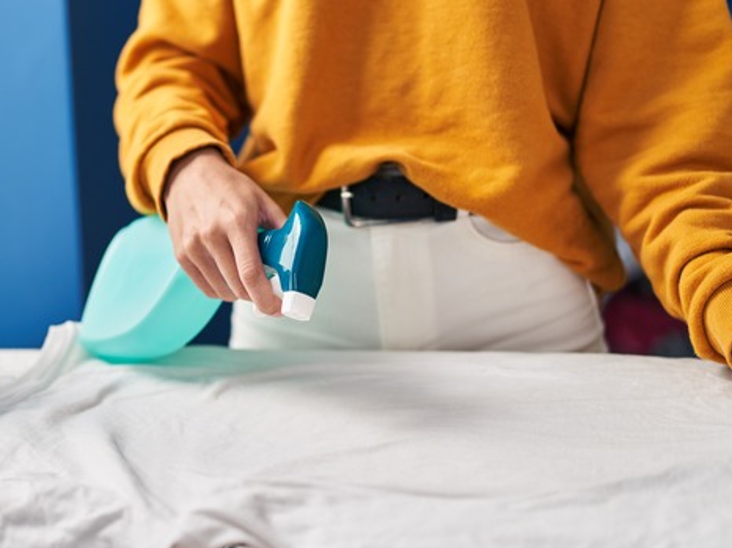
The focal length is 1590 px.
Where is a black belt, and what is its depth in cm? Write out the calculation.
Position in the image: (385, 200)
Endpoints: (322, 197), (456, 209)
Size in pixels = sqrt((456 - 322)^2 + (209 - 197)^2) = 135 px
Physical size ≈ 12.2 cm
Distance = focal length * physical size / size in pixels = 1590 * 12.2 / 135 = 143.7 cm
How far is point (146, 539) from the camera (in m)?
1.108
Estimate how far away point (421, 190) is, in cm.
143.9
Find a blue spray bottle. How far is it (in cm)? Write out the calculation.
Position in the image: (173, 300)
Endpoints: (82, 319), (327, 247)
Size in pixels = sqrt((327 - 82)^2 + (319 - 247)^2) = 255 px
Physical size ≈ 23.1 cm
Distance = focal length * physical size / size in pixels = 1590 * 23.1 / 255 = 144.0 cm
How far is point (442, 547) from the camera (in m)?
1.064
